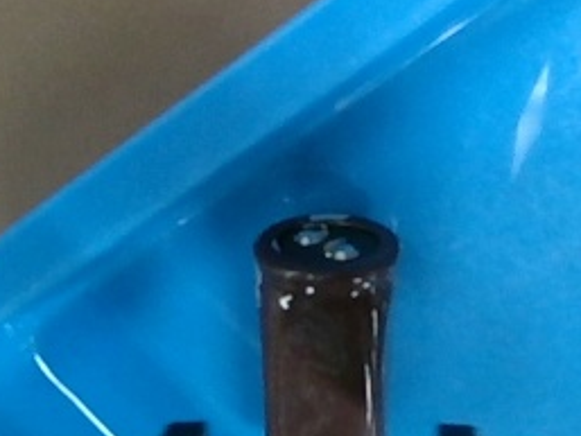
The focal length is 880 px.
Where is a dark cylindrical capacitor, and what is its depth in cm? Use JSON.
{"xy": [324, 265], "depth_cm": 15.8}
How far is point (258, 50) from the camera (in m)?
0.145
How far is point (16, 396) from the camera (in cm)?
19.4
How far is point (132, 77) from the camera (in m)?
0.182
